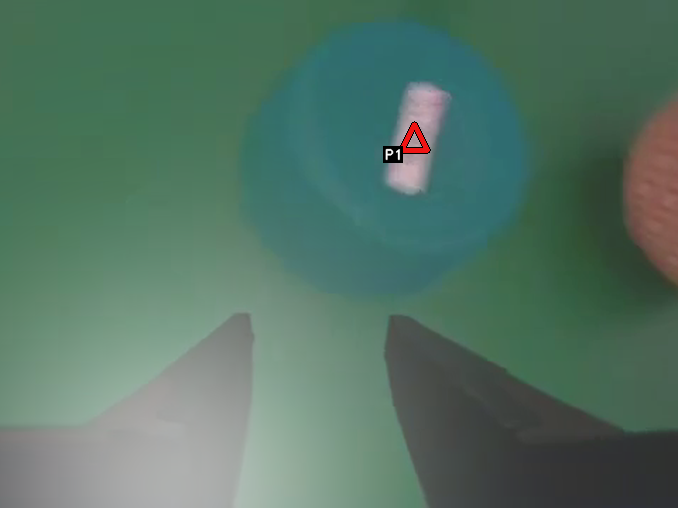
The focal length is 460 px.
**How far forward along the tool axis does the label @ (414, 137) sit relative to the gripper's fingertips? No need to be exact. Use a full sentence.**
Projected onto the approach axis, the distance from the fingertips to the label @ (414, 137) comes to 3 inches.

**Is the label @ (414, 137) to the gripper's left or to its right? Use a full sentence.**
Compared with the jaws, the label @ (414, 137) is off to the right.

